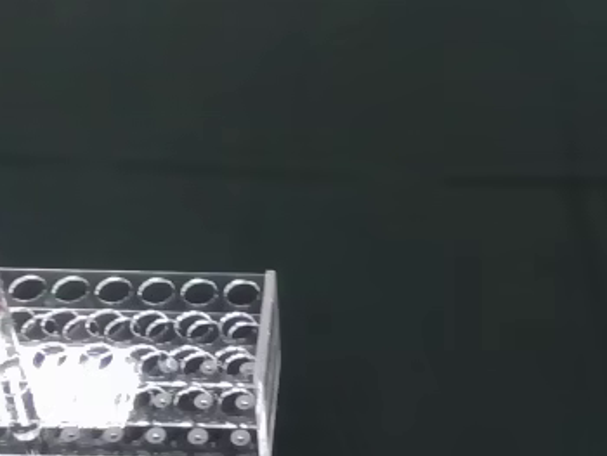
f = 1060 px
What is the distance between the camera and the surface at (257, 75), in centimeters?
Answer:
Depth: 86.8 centimeters.
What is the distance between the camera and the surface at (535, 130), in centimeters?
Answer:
Depth: 80.8 centimeters.
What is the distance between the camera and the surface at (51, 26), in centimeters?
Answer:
Depth: 92.4 centimeters.
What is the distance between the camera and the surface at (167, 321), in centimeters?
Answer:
Depth: 60.9 centimeters.
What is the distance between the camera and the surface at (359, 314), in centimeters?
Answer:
Depth: 67.3 centimeters.
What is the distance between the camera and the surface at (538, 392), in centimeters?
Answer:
Depth: 62.6 centimeters.
